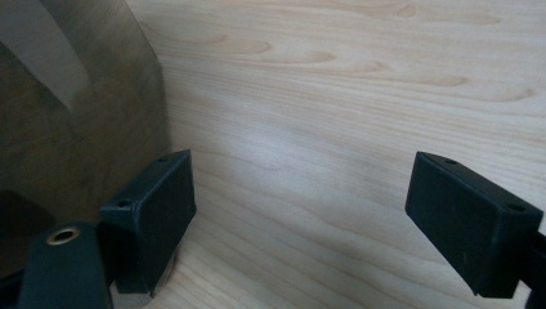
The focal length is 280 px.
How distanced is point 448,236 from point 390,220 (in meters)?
0.063

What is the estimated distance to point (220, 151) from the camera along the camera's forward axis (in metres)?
0.178

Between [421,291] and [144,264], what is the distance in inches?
4.62

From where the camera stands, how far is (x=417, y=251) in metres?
0.131

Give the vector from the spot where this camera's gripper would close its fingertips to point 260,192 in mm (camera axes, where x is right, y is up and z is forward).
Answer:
(-16, -15, 48)

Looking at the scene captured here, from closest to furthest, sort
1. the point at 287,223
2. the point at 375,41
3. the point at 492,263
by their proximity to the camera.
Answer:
1. the point at 492,263
2. the point at 287,223
3. the point at 375,41

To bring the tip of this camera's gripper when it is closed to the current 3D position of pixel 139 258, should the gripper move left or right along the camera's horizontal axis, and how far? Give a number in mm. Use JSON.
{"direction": "left", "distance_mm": 40}

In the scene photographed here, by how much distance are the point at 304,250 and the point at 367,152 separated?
0.065 meters

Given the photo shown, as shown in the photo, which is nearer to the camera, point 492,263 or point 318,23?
point 492,263

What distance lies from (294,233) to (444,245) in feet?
0.255

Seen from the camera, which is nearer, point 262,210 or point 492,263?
point 492,263

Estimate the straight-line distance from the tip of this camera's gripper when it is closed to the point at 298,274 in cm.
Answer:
5.8

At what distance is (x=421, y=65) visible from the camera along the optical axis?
0.182 m

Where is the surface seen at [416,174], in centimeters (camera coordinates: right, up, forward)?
(4.8, -0.7, 9.3)

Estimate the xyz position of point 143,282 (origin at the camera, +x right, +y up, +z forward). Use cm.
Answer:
(-3.2, -3.1, 6.8)

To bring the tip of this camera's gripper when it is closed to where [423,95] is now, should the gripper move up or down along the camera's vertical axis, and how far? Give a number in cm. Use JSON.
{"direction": "up", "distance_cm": 4.2}

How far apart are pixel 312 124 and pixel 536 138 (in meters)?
0.118

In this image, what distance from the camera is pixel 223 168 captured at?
172 mm

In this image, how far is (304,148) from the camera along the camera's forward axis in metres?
0.168

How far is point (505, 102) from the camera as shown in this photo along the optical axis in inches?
6.25

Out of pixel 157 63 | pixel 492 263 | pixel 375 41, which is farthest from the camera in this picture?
pixel 157 63

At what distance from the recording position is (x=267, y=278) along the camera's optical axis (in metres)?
0.138

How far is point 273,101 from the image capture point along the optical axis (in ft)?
0.626

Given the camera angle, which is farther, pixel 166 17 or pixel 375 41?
pixel 166 17

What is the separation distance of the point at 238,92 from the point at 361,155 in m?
0.096

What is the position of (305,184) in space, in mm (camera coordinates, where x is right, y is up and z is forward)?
(19, -17, 157)

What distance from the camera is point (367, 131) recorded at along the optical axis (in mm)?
166
